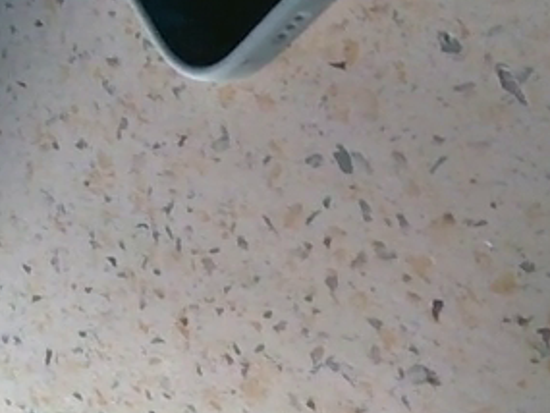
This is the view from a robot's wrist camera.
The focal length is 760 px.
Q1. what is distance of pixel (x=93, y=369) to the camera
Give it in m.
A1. 0.175 meters

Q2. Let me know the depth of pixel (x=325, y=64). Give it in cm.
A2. 13.0 centimeters

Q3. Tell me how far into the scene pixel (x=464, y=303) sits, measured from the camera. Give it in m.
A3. 0.119 meters

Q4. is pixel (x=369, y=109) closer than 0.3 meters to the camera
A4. Yes

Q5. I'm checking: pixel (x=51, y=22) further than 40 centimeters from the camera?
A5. No

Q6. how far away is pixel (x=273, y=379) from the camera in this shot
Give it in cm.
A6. 14.4 centimeters

